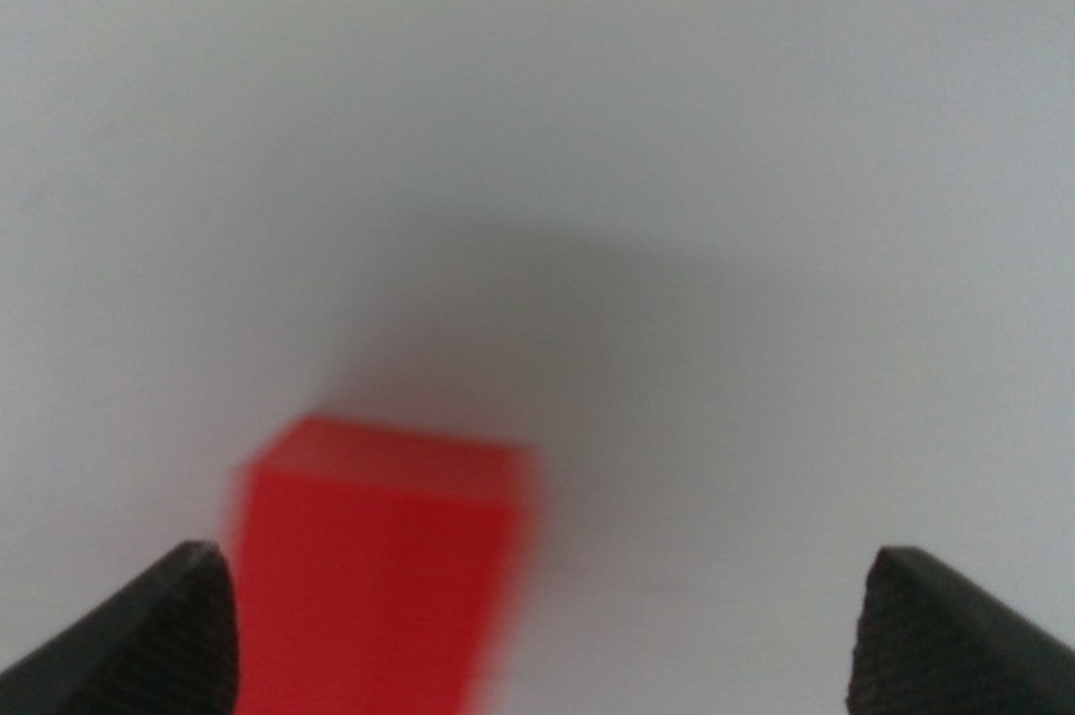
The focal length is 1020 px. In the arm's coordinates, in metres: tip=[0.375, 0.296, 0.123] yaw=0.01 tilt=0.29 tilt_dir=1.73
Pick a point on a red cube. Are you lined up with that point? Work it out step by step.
Red cube: pixel (383, 530)
Spot straight below the gripper: (543, 461)
Offset right in the image ≈ -0.027 m
Offset up in the image ≈ -0.003 m
Image right, in the arm's axes = (cos(yaw), sin(yaw)) = (cos(0.01), sin(0.01)) = (1.000, 0.010)
Image up, in the arm's axes = (-sin(yaw), cos(yaw)) = (-0.010, 1.000)
Move = offset right · image right + offset up · image up = -0.027 · (1.000, 0.010) + (-0.003) · (-0.010, 1.000) = (-0.027, -0.003) m
Target = tip + move = (0.375, 0.296) + (-0.027, -0.003) = (0.348, 0.293) m
Distance to move = √((-0.027)² + (-0.003)²) = 0.027 m
Lined up (within 0.02 m)? 0.027 ≥ 0.02, so no
